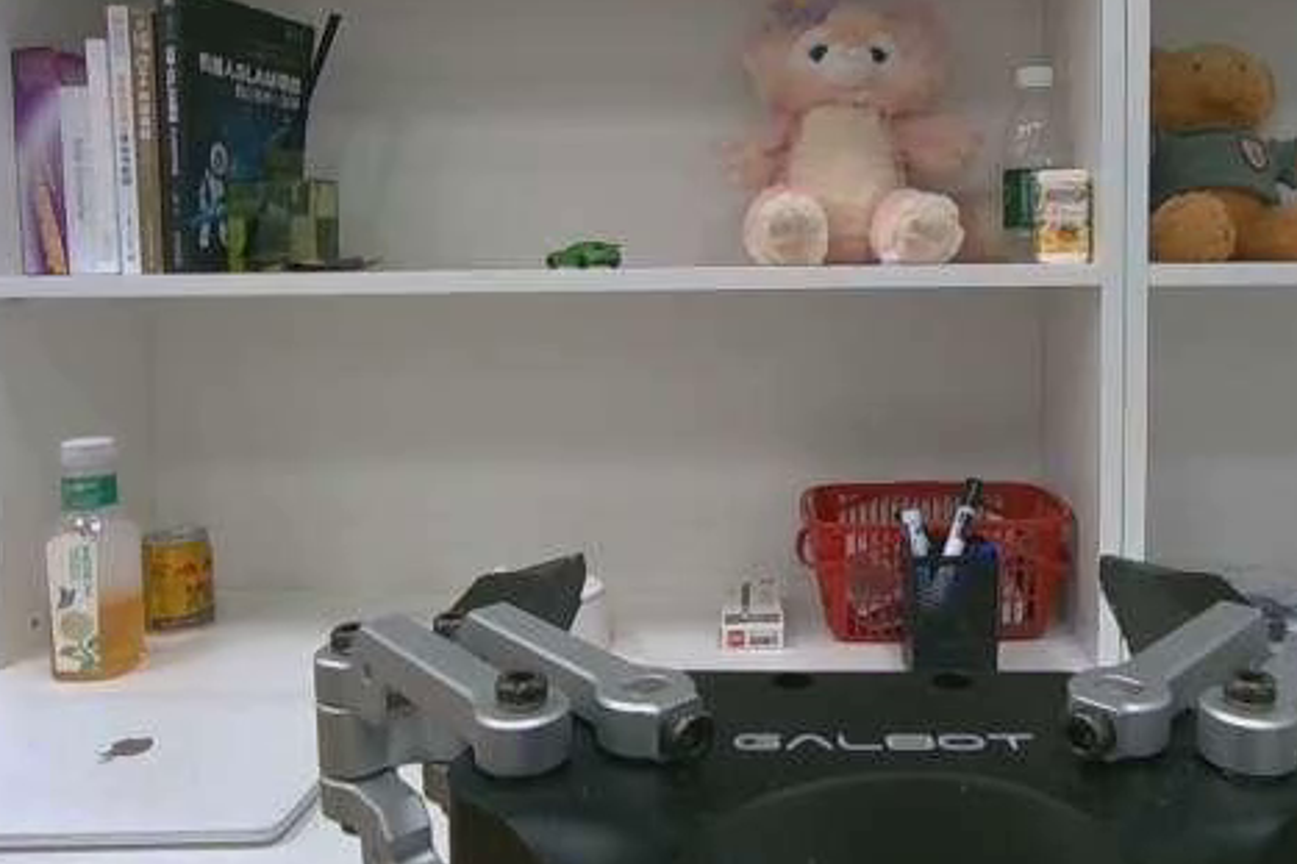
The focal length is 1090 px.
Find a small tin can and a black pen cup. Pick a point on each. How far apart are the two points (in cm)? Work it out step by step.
Small tin can: at (181, 579), depth ≈ 103.9 cm
Black pen cup: at (951, 607), depth ≈ 89.6 cm
Offset across the image ≈ 71.6 cm
Depth offset = 103.9 - 89.6 = 14.3 cm
Distance = sqrt(offset across the image^2 + depth offset^2) = sqrt(71.6^2 + 14.3^2) = 73.0 cm
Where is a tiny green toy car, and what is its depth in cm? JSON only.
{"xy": [579, 254], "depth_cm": 99.1}
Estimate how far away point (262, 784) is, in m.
0.71
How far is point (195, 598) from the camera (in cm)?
104.8
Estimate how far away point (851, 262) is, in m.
1.00
